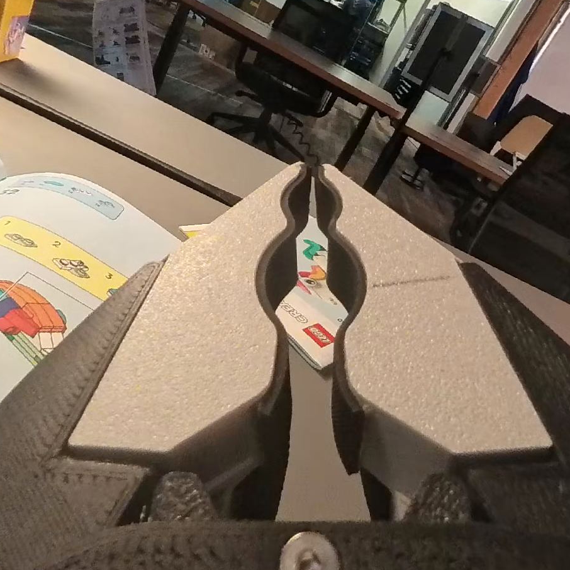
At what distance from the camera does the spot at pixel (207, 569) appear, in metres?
0.055

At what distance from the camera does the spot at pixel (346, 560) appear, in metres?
0.055

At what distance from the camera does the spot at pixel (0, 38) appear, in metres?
0.386

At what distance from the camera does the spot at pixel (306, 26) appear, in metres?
2.871

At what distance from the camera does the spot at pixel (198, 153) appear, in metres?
0.438

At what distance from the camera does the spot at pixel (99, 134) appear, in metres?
0.379

